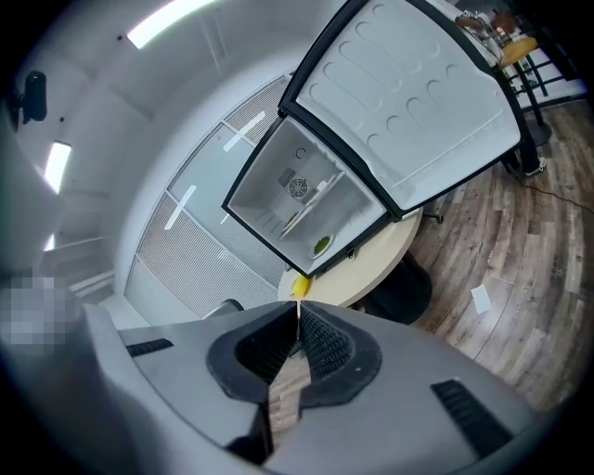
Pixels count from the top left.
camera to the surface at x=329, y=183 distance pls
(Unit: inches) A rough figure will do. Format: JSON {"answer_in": 17}
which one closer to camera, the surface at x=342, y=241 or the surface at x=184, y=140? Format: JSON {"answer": "surface at x=342, y=241"}
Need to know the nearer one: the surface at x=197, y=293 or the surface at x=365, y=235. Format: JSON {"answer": "surface at x=365, y=235"}
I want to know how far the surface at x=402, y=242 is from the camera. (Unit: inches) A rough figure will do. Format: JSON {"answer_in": 13}
